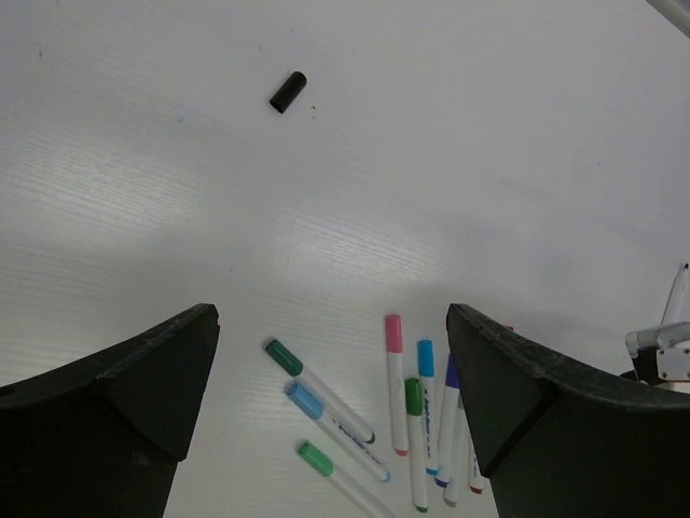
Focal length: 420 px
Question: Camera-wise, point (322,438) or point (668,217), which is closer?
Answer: point (322,438)

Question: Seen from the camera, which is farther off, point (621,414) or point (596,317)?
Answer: point (596,317)

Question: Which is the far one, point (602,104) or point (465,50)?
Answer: point (602,104)

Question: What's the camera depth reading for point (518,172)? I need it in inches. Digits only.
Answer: 15.7

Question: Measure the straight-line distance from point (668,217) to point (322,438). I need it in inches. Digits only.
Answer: 18.9

